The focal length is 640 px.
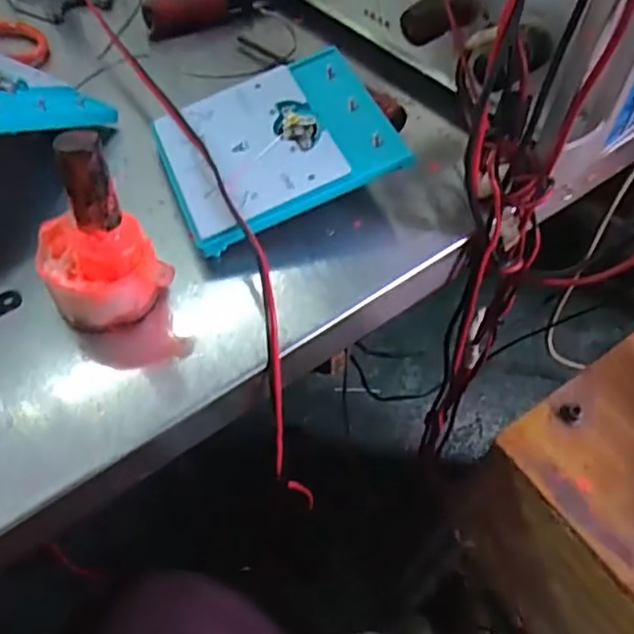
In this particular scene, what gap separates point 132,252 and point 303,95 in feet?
0.45

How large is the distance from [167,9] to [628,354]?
0.38m

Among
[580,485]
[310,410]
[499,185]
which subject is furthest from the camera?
[310,410]

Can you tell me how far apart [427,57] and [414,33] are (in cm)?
5.0

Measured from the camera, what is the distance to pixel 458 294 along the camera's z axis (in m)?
1.11

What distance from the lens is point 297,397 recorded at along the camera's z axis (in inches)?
42.25

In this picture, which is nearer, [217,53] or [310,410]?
[217,53]

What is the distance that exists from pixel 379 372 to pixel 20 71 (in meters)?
0.86

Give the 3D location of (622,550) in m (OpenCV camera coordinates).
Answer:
(0.167, 0.128, 0.350)

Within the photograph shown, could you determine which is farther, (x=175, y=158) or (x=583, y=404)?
(x=583, y=404)

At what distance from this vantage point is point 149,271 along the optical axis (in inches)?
10.92

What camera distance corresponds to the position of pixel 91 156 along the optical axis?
0.23 metres

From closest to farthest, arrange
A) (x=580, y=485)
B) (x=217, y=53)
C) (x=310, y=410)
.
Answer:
(x=580, y=485) < (x=217, y=53) < (x=310, y=410)

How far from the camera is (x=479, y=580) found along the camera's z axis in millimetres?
507

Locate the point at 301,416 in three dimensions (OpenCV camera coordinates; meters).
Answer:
(-0.026, 0.167, 1.071)

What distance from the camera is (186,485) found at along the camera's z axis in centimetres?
57.9

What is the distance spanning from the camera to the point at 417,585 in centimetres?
77.3

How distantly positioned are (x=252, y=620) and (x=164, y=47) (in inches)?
14.57

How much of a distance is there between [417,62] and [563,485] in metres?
0.27

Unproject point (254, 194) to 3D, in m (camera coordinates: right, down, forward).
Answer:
(-0.030, -0.060, 0.311)

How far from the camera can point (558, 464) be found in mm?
381

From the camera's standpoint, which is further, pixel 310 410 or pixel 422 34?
pixel 310 410

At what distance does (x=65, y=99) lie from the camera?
345 millimetres
